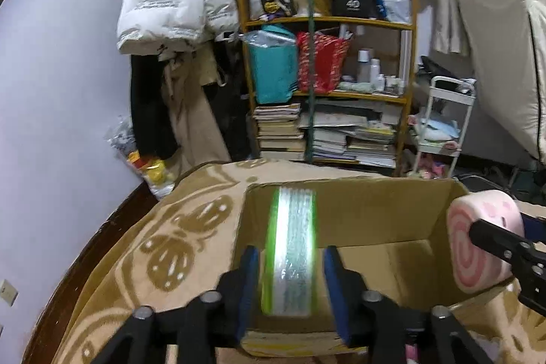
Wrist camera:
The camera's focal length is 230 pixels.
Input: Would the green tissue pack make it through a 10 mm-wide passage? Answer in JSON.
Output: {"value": false}
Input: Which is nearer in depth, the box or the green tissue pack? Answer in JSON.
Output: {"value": "green tissue pack"}
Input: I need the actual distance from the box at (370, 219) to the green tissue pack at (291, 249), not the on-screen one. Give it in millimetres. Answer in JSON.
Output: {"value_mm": 169}
